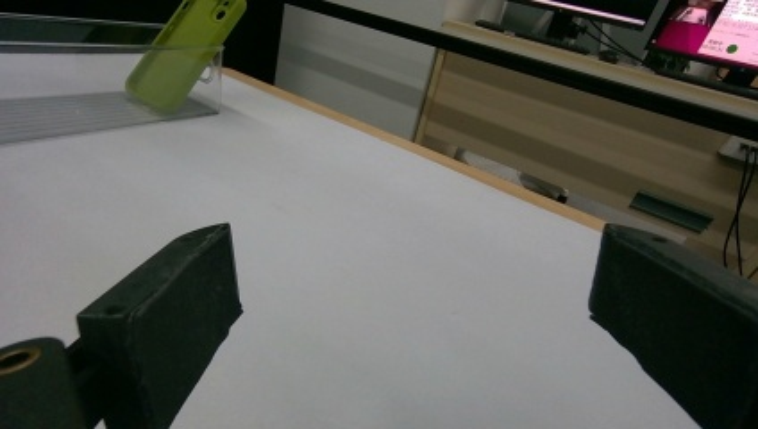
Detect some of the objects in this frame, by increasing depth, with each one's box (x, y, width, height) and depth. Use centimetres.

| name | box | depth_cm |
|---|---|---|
| clear plastic tray | [0, 14, 222, 129] | 30.2 |
| green phone case | [125, 0, 122, 113] | 37.1 |

